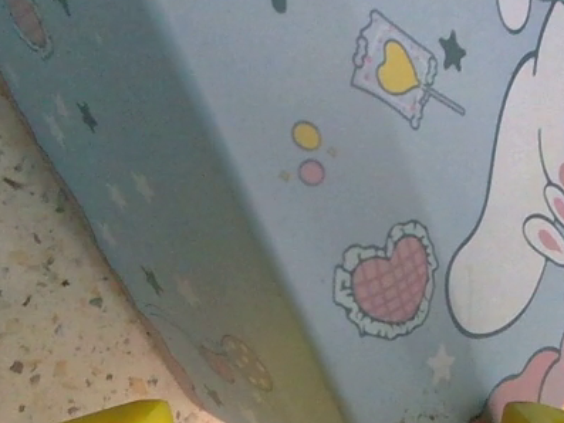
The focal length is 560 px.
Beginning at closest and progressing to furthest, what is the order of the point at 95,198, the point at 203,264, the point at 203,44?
the point at 203,44 < the point at 203,264 < the point at 95,198

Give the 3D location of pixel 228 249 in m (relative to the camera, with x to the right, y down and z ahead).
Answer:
(-0.007, 0.005, 0.074)

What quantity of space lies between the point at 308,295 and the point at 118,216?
0.048 metres

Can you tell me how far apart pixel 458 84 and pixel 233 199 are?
40mm

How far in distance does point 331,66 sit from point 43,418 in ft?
0.320

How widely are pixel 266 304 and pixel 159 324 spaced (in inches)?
2.10

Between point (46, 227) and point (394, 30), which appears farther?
point (46, 227)

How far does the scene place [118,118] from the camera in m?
0.079

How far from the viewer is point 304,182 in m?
0.068

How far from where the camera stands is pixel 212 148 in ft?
0.208

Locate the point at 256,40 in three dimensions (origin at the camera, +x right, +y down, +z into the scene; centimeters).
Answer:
(-0.3, -1.9, 6.4)

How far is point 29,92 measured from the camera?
0.103 m

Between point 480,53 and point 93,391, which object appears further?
point 93,391

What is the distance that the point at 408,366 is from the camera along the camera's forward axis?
0.254 feet

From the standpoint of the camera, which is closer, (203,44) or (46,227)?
(203,44)

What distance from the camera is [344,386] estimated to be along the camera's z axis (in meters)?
0.072

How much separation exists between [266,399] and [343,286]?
0.111 ft

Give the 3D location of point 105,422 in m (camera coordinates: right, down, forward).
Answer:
(-0.026, 0.031, 0.082)

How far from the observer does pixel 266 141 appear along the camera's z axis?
0.065m

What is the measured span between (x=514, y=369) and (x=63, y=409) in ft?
0.307

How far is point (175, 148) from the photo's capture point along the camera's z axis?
0.231ft

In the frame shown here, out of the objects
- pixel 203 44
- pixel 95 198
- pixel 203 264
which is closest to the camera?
pixel 203 44

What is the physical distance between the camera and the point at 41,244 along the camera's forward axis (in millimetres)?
119
